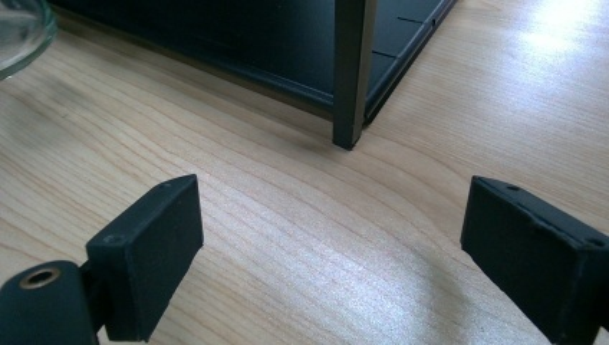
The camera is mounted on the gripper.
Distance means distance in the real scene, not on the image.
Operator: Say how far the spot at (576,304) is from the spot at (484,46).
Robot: 17.4cm
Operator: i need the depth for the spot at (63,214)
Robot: 13.6cm
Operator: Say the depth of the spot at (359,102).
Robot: 12.9cm
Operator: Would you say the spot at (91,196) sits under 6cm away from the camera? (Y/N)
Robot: N
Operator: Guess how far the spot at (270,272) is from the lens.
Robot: 11.6cm
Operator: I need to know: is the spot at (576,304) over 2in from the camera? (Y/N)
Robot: Y
